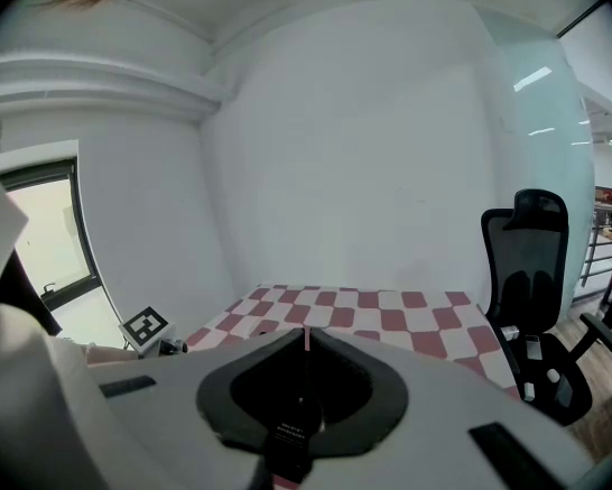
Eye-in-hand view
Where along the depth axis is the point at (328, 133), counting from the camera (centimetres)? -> around 91.9 centimetres
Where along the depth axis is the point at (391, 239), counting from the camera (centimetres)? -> around 98.6 centimetres
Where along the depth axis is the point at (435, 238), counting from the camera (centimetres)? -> around 87.7 centimetres
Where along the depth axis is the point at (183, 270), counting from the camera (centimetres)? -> around 122.0 centimetres
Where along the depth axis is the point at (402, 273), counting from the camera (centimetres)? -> around 102.2 centimetres
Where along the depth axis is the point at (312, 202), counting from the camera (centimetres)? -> around 110.8 centimetres
